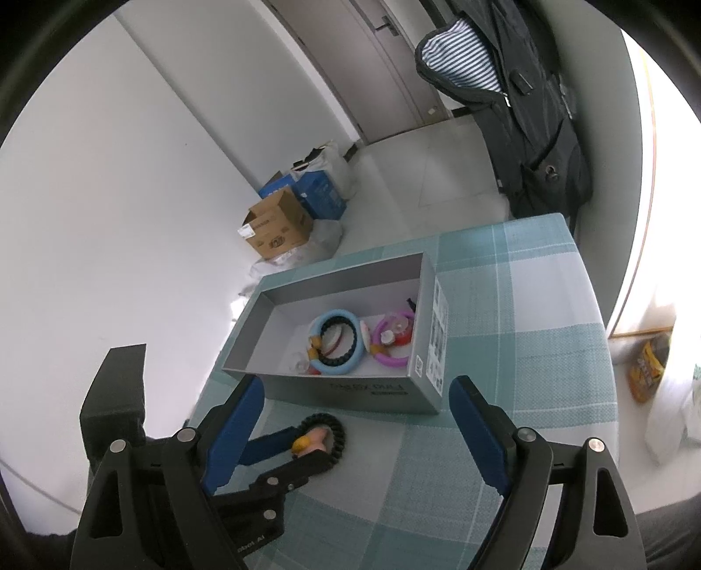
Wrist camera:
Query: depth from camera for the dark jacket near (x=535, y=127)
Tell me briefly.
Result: 258 mm, roughly.
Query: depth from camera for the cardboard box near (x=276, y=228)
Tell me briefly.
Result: 1090 mm, roughly.
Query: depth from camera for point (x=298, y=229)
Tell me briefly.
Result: 1112 mm, roughly.
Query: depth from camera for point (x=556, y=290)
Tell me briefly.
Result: 170 mm, roughly.
